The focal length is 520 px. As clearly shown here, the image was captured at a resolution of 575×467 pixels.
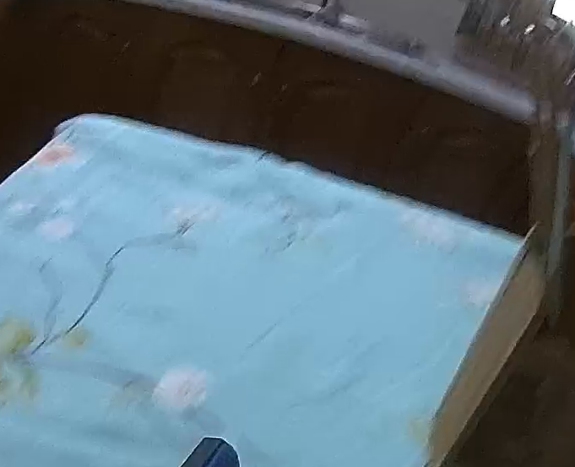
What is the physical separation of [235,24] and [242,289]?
93.8cm

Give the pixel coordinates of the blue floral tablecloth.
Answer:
(114,322)

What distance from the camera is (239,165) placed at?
53.1 cm

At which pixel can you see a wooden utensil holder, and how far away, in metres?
(572, 373), 0.201 metres

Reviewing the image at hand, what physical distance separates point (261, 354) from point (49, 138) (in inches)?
49.29

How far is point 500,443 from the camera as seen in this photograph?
230 millimetres

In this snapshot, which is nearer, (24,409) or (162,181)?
(24,409)

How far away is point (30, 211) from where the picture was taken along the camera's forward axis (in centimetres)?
38.1

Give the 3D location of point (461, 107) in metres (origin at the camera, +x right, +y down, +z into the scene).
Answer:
(0.394, -0.304, 1.155)

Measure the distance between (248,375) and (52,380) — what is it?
0.380 ft

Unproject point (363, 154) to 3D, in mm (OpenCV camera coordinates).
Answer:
(179, -194, 1250)

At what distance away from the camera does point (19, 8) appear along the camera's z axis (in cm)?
112.2

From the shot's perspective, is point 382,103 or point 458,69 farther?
point 458,69

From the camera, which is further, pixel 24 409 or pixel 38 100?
pixel 38 100

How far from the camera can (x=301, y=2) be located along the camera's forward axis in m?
1.585

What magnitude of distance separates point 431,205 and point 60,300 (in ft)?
3.610

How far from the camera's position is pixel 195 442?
0.820 feet

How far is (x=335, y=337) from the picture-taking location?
1.143ft

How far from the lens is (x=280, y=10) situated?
4.599ft
